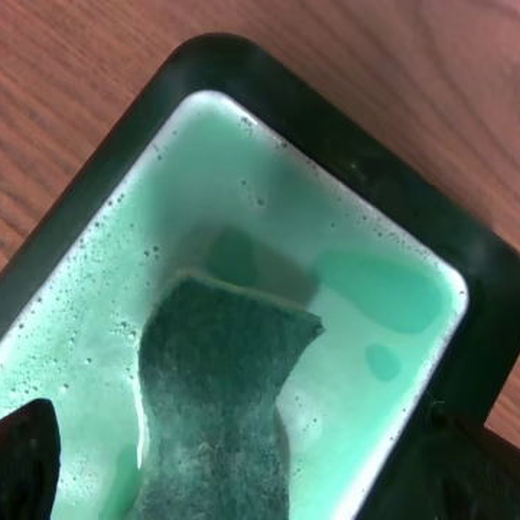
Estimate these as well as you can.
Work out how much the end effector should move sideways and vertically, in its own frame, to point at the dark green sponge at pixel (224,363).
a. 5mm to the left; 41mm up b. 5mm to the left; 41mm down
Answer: b. 5mm to the left; 41mm down
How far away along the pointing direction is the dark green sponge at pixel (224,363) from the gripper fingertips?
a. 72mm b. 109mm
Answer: a. 72mm
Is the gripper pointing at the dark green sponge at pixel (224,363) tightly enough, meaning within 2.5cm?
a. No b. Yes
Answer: a. No
